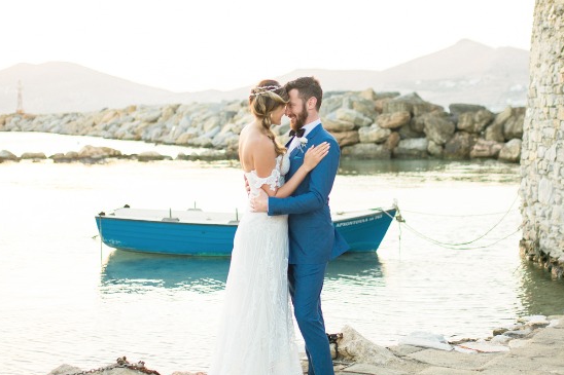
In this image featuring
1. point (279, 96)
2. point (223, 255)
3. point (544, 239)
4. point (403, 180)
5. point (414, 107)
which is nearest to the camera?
point (279, 96)

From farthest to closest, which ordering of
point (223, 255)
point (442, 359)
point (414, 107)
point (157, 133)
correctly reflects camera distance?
point (157, 133) → point (414, 107) → point (223, 255) → point (442, 359)

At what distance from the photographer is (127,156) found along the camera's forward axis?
136 feet

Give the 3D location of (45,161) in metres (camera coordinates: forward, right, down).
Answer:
(40.72, -11.89, -1.31)

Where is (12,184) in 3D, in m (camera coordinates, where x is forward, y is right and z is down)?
(29.03, -9.63, -0.12)

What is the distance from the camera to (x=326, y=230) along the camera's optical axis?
433cm

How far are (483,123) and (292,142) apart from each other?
120ft

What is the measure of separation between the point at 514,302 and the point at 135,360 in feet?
15.7

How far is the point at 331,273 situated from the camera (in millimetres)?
12947

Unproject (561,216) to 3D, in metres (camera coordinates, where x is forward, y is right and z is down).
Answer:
(10.18, 3.64, 0.38)

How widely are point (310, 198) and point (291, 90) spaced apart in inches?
24.6

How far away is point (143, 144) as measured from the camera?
59.0m

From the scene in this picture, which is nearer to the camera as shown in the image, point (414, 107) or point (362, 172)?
point (362, 172)

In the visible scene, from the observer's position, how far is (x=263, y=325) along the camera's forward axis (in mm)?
4160

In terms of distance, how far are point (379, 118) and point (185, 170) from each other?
432 inches

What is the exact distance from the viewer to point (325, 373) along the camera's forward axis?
4.25 meters

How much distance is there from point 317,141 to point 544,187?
23.8 ft

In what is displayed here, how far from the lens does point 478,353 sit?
584 cm

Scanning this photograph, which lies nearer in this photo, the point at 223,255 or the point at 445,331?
the point at 445,331

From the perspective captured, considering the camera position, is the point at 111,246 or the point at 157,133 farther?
the point at 157,133

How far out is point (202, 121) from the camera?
189ft

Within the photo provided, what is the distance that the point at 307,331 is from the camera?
4.26 m

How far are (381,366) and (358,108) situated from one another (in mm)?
36122
